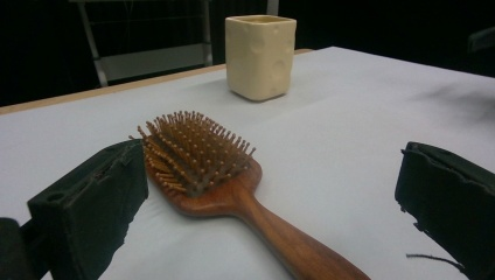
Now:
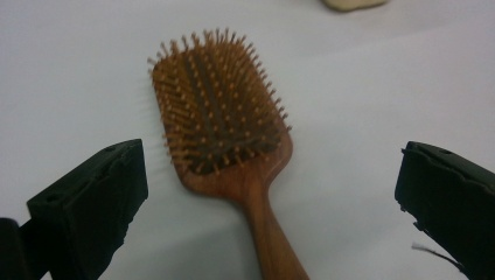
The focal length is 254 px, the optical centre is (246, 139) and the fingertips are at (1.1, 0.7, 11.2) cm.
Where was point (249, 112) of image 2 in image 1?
[217, 148]
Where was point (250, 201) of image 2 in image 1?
[243, 202]
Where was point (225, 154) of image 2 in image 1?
[210, 179]
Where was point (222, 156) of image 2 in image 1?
[208, 178]
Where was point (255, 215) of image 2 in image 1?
[252, 210]
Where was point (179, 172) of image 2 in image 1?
[175, 201]
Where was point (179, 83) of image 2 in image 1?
[151, 146]
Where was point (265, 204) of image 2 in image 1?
[257, 201]
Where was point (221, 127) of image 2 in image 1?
[199, 159]
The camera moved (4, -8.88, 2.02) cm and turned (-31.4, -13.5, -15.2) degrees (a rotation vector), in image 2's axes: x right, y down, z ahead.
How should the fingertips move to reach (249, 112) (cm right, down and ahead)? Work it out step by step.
Match in image 1: (217, 148)
Lens distortion: small
Without the rotation = (217, 148) rotated by (31.4, 13.5, 15.2) degrees = (298, -4)
Shift in y = -4 - 112 = -116 px
Pixels from centre = -4 - 139 = -143 px
Depth = (focal length * move down - pixels from centre * move ahead) / shift = (254 * (-8.88) - (-143) * 2.02) / (-116) = (-2255.52 - (-288.86)) / (-116) = -1966.66 / (-116) = 17.0 cm
Right of the camera = (x - centre x) * depth / focal length = (249 - 246) * 17.0 / 254 = 0.2 cm
Down from the camera = (y - centre y) * depth / focal length = (112 - 139) * 17.0 / 254 = -1.8 cm
Offset = (right, down, depth) - fingertips = (0.2, -1.8, 17.0) - (1.1, 0.7, 11.2) = (-0.9, -2.5, 5.8) cm
If I closed now, would that point be between the fingertips? no
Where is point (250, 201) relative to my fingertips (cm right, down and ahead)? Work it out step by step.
Match in image 1: (243, 202)
Lens distortion: small
Without the rotation = (243, 202) rotated by (31.4, 13.5, 15.2) degrees = (307, 65)
Shift in y = 65 - 201 = -136 px
Pixels from centre = 65 - 139 = -74 px
Depth = (focal length * move down - pixels from centre * move ahead) / shift = (254 * (-8.88) - (-74) * 2.02) / (-136) = (-2255.52 - (-149.48)) / (-136) = -2106.04 / (-136) = 15.5 cm
Right of the camera = (x - centre x) * depth / focal length = (250 - 246) * 15.5 / 254 = 0.2 cm
Down from the camera = (y - centre y) * depth / focal length = (201 - 139) * 15.5 / 254 = 3.8 cm
Offset = (right, down, depth) - fingertips = (0.2, 3.8, 15.5) - (1.1, 0.7, 11.2) = (-0.9, 3.1, 4.3) cm
If I closed now, would that point be between the fingertips? no
